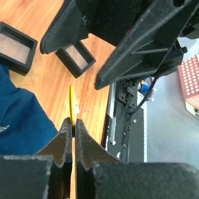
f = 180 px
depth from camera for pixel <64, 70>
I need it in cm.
It's roughly 36.1 centimetres from the lens.

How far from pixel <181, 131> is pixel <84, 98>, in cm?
The distance is about 39.9 centimetres.

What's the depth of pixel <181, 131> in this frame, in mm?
I'd estimate 618 millimetres.

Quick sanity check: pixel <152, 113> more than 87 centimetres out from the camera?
no

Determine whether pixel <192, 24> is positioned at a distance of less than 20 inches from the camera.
yes

